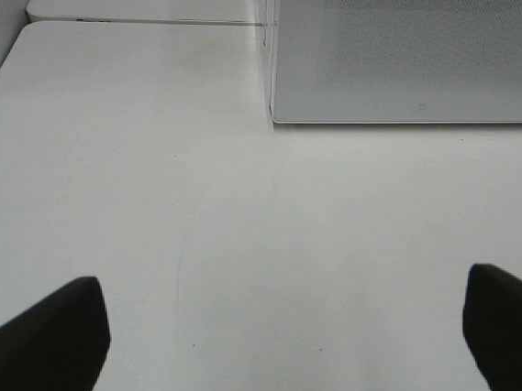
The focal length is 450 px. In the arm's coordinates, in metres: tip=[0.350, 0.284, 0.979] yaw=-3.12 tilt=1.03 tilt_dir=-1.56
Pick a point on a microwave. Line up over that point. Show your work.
Microwave: at (427, 59)
Spot straight below the gripper: below the picture
Error right in the picture ≈ 0.158 m
Error up in the picture ≈ 0.373 m
Picture right, in the arm's axes = (cos(yaw), sin(yaw)) = (cos(-3.12), sin(-3.12)) = (-1.000, -0.022)
Picture up, in the arm's axes = (-sin(yaw), cos(yaw)) = (0.022, -1.000)
Move = error right × picture right + error up × picture up = 0.158 × (-1.000, -0.022) + 0.373 × (0.022, -1.000) = (-0.150, -0.376) m
New position = tip + move = (0.350, 0.284) + (-0.150, -0.376) = (0.200, -0.092) m
Length of the move = √((-0.150)² + (-0.376)²) = 0.405 m
Lined up already (within 0.02 m)? 0.405 ≥ 0.02, so no
